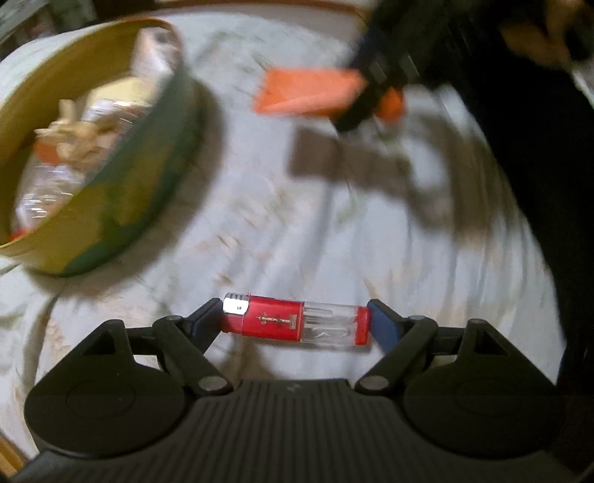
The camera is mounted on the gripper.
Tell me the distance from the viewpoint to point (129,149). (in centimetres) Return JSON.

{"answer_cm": 13.9}

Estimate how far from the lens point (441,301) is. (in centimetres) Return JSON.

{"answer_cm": 17.4}

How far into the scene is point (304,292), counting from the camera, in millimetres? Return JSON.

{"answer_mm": 174}

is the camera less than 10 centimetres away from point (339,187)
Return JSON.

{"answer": false}

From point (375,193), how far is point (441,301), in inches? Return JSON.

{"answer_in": 3.8}

